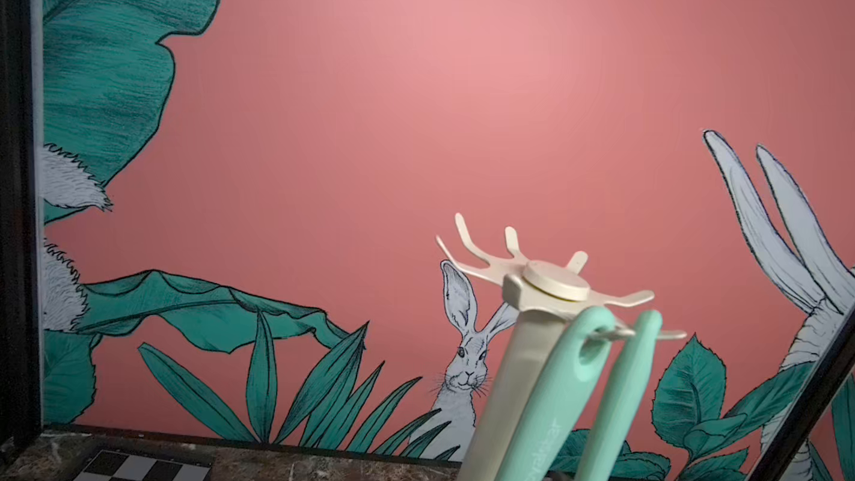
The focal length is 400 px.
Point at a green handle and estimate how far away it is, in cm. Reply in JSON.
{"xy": [569, 377], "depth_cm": 13.1}
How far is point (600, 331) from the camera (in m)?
0.130
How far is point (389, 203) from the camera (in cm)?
50.7
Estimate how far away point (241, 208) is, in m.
0.471
